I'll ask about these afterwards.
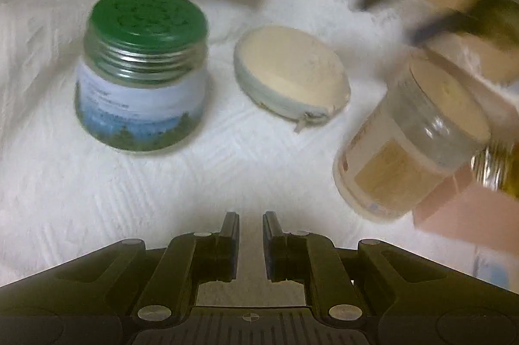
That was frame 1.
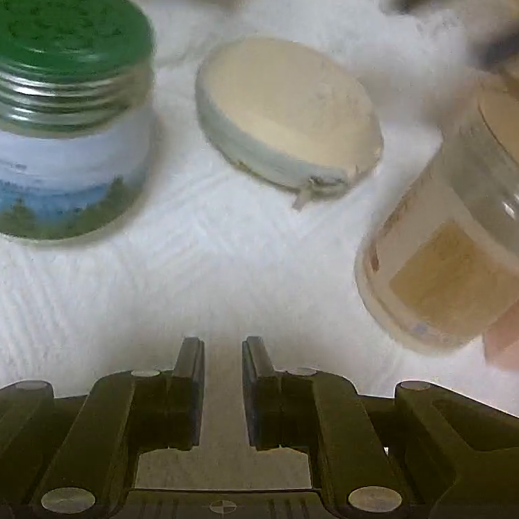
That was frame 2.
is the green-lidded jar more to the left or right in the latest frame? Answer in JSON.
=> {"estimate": "left"}
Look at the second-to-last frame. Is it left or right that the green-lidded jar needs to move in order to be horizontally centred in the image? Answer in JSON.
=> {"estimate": "right"}
